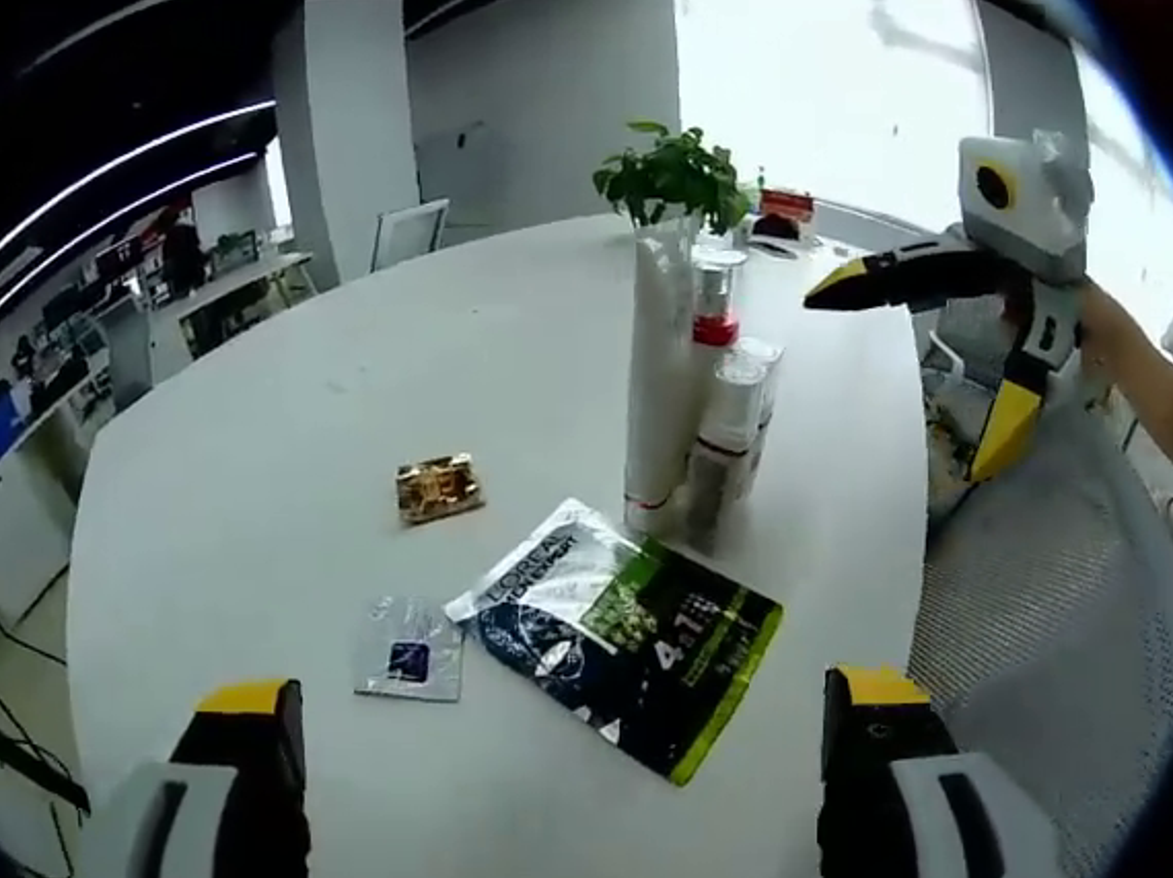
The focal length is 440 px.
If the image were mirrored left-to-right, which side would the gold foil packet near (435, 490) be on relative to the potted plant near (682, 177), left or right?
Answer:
Right.
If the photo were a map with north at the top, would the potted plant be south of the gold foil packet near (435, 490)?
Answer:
No.
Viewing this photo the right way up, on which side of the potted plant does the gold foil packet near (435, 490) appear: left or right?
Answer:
Left.
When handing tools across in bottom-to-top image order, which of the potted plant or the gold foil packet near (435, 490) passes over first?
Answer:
The gold foil packet.
